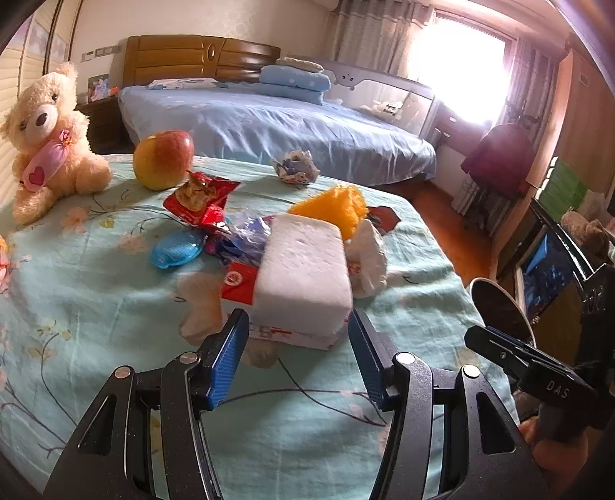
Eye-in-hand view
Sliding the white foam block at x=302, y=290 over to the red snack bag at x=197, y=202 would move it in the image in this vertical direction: up.
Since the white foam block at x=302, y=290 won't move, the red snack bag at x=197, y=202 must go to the right in the image to meet it.
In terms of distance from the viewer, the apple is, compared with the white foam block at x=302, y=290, farther.
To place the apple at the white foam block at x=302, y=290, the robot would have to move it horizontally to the right in the image.
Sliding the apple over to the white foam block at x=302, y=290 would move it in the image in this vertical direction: down.
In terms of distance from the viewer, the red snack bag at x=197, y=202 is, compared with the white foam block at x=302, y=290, farther.
